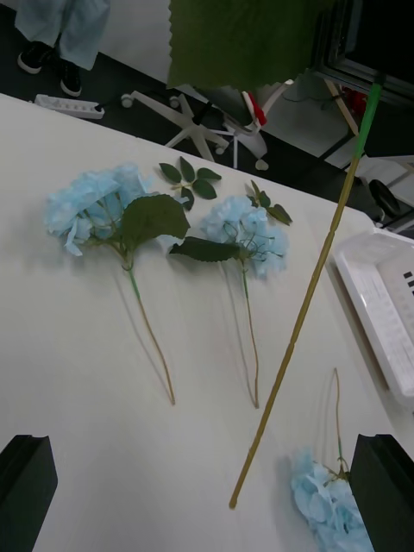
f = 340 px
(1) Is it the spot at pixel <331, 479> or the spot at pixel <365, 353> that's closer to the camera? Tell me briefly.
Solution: It's the spot at pixel <331, 479>.
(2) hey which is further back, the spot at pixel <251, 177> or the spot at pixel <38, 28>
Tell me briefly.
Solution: The spot at pixel <38, 28> is deeper.
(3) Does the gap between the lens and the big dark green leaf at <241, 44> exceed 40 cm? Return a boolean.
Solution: false
